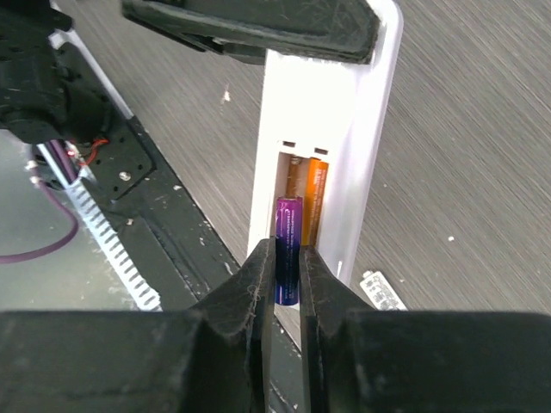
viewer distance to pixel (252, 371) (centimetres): 7.3
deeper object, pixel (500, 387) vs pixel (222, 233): pixel (222, 233)
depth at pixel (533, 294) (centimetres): 32.9
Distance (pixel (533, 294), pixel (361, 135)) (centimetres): 30.3
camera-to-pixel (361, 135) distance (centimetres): 13.7
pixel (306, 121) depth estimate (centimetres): 14.1
